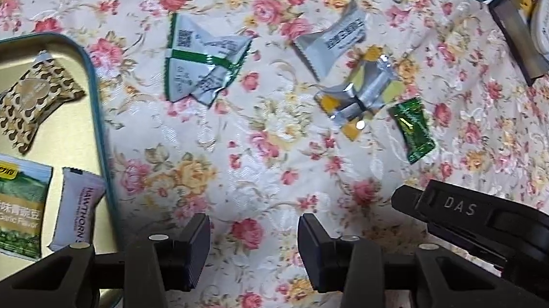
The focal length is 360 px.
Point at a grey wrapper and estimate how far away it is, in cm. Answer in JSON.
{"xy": [331, 40], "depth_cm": 28.3}
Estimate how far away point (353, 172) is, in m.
0.297
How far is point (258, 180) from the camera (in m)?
0.277
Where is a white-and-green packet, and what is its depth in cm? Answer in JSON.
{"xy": [203, 64], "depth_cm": 24.3}
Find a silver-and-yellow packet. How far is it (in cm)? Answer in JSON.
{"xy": [358, 95], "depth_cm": 28.9}
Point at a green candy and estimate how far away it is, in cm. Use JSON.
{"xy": [411, 123], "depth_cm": 30.1}
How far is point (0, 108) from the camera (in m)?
0.220
